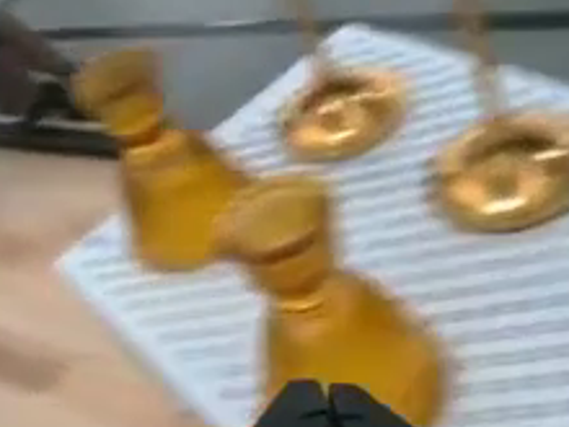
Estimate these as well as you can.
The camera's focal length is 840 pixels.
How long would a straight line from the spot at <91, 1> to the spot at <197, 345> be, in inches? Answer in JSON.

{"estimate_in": 114.6}

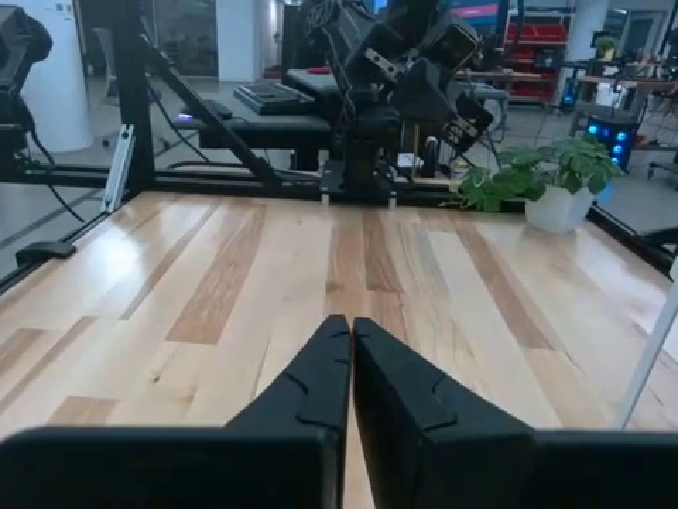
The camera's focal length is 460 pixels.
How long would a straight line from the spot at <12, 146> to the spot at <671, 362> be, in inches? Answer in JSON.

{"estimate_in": 36.4}

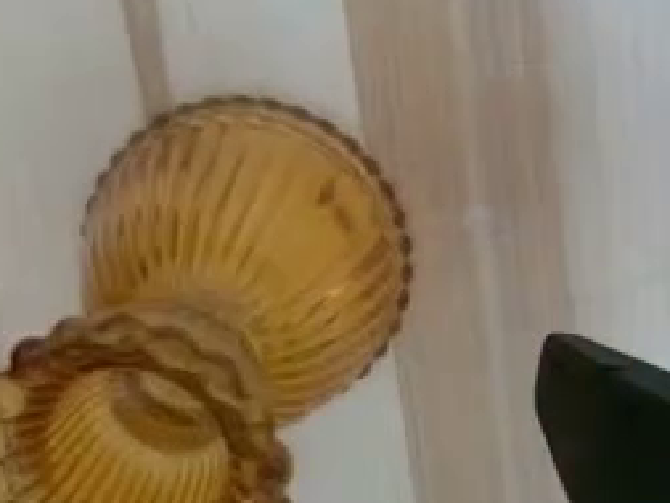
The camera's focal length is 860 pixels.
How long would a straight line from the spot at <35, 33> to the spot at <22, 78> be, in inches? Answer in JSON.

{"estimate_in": 0.4}

